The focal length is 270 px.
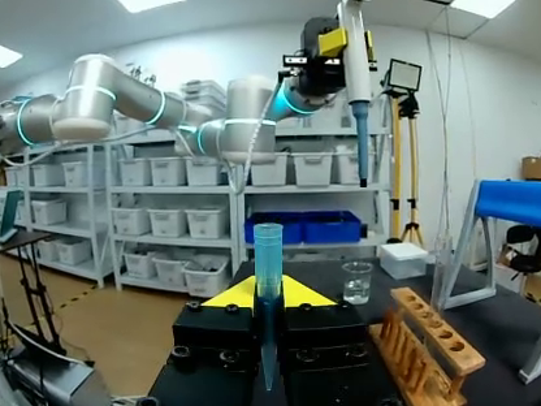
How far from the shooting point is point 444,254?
28.3cm

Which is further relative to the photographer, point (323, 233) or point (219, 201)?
point (219, 201)

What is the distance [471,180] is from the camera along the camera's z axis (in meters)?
2.387

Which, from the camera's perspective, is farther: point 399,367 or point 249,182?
point 249,182

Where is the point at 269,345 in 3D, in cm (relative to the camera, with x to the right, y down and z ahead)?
(0.0, 6.4, 11.1)

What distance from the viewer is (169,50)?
2498 mm

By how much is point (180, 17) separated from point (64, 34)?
1.429 metres

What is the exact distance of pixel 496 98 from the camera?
2.264 metres

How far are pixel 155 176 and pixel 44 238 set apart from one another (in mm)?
1809

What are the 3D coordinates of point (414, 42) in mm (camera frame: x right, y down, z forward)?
(1565, -1694, 2289)

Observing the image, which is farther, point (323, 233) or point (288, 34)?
point (288, 34)

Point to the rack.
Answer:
(427, 354)

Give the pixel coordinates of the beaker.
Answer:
(356,281)

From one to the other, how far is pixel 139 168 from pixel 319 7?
87.71 inches

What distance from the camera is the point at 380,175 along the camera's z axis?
231.1 centimetres

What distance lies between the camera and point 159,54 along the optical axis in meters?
2.509

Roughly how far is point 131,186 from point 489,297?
7.822ft

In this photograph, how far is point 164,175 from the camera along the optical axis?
6.991 ft

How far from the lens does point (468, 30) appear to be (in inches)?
79.43
